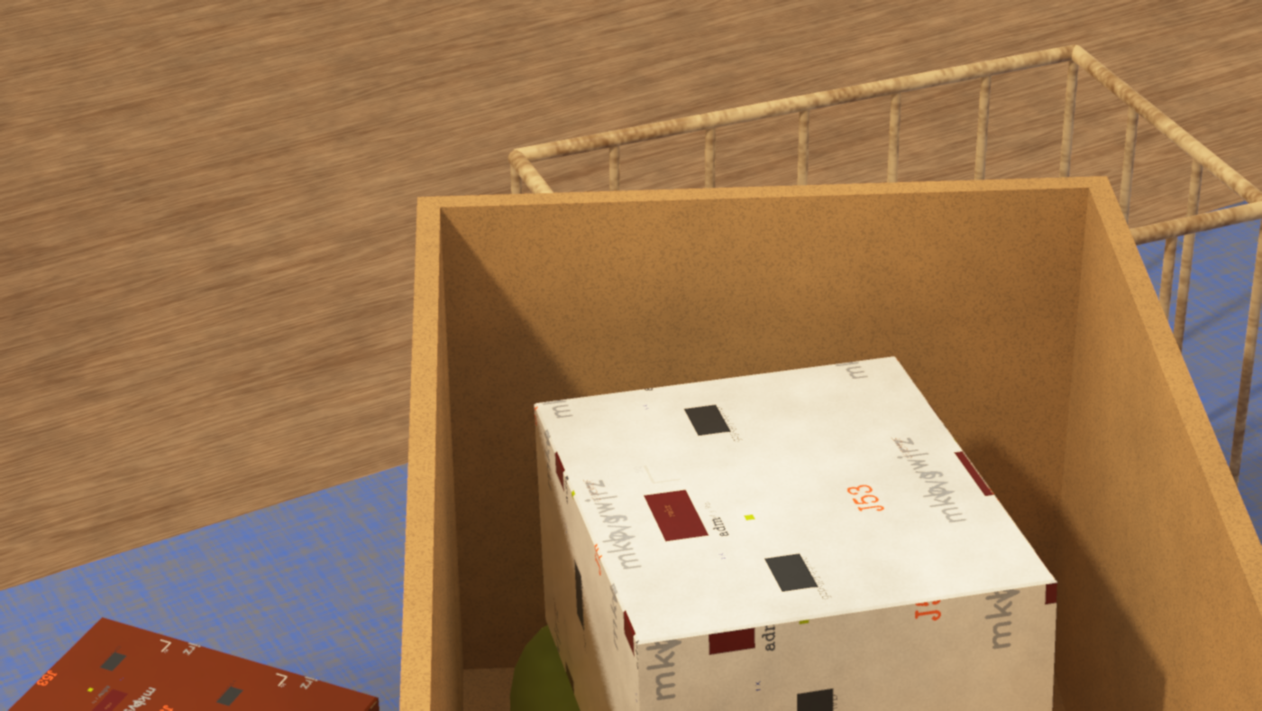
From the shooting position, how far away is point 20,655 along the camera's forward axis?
3.778 feet

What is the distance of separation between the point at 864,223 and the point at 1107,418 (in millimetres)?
116

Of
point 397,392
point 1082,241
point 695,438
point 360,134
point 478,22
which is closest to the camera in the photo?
point 695,438

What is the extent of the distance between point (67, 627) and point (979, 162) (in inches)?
18.54

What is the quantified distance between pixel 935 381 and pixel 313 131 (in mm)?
2382

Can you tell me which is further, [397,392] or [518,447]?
[397,392]

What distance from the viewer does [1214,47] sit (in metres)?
3.56

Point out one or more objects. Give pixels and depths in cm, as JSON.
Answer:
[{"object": "box", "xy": [784, 551], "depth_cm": 90.1}]

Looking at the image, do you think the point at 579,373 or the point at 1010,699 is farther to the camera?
the point at 579,373

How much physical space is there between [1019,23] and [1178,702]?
2.79 m

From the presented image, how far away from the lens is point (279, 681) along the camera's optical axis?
1.02m

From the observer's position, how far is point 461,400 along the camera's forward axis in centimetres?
106.7

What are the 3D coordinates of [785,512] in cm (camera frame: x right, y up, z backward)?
(5.2, -5.3, -92.4)

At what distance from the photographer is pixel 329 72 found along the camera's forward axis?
352.2cm

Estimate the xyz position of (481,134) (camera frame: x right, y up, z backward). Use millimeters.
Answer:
(-183, 270, -3371)

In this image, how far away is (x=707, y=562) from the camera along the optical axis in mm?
896

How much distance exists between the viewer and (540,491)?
1.01 metres

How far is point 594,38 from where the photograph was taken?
3.60m
